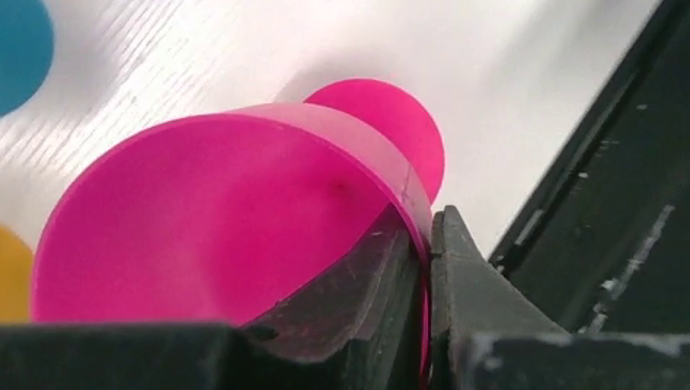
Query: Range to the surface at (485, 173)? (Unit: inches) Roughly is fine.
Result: 14
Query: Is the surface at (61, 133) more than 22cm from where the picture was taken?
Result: Yes.
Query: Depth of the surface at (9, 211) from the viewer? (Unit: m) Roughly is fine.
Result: 0.30
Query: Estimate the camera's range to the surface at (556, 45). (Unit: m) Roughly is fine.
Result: 0.34
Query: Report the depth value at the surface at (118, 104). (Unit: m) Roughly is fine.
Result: 0.31
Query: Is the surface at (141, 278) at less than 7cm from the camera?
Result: No.
